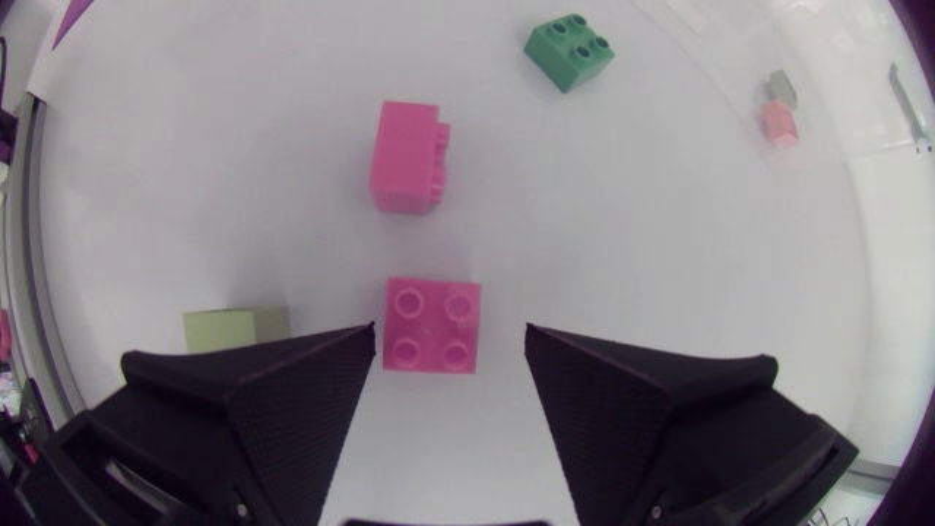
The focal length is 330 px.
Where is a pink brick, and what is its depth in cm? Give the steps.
Location: (431, 325)
Edges: (385, 323), (478, 329)
Size in the image = √((478 − 385)² + (329 − 323)²) = 93 px
Physical size ≈ 3.1 cm
Distance from the camera = focal length × physical size ÷ size in the image = 330 × 3.1 ÷ 93 = 11.0 cm
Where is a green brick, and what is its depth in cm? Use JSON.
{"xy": [571, 48], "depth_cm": 12.6}
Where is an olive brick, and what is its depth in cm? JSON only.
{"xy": [238, 328], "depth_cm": 8.7}
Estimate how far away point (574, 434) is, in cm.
7.4
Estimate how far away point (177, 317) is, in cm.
11.1
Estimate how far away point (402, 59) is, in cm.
13.7
